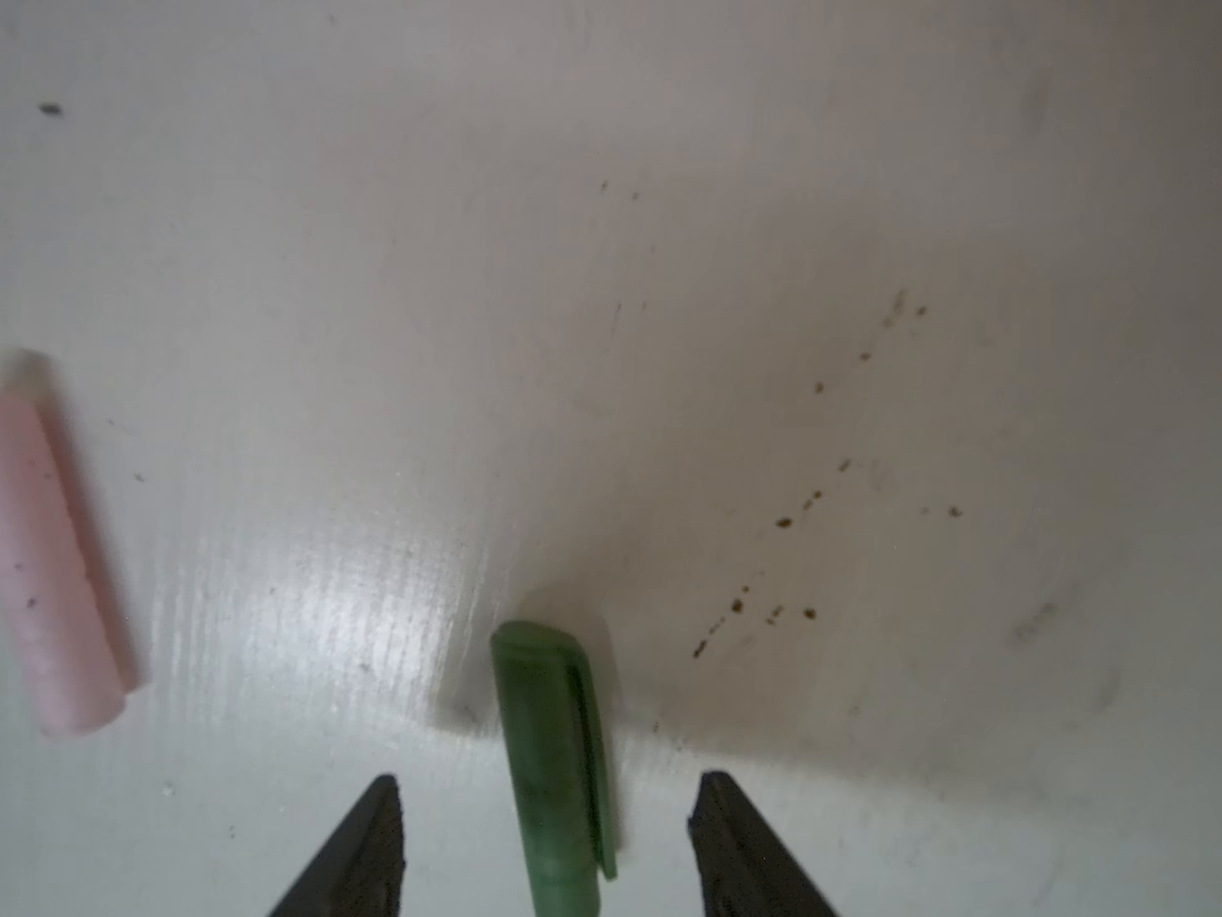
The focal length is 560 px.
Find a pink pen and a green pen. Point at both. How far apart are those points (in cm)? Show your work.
Pink pen: pixel (3, 461), depth ≈ 8.9 cm
Green pen: pixel (543, 670), depth ≈ 9.4 cm
Gap across the image ≈ 9.2 cm
Depth gap = 9.4 - 8.9 = 0.5 cm
Distance = √(gap across the image² + depth gap²) = √(9.2² + 0.5²) = 9.2 cm
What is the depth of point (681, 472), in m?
0.093
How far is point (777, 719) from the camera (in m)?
0.104
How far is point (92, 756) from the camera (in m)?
0.114
